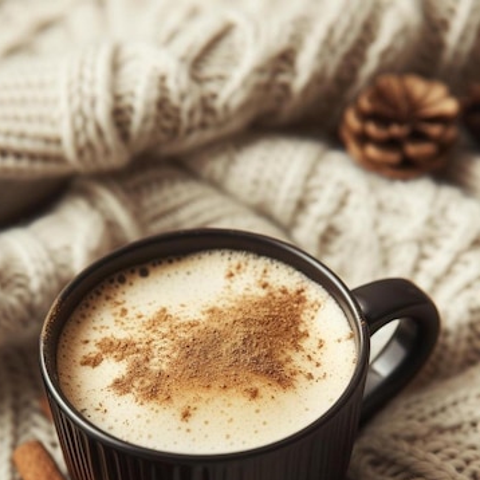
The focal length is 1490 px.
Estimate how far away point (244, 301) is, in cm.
38.8
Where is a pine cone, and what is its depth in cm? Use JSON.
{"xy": [401, 125], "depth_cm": 46.6}
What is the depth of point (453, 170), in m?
0.479
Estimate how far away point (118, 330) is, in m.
0.384
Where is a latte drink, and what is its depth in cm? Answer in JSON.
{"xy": [205, 354], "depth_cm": 37.2}
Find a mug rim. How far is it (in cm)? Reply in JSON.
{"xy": [181, 248], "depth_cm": 40.0}
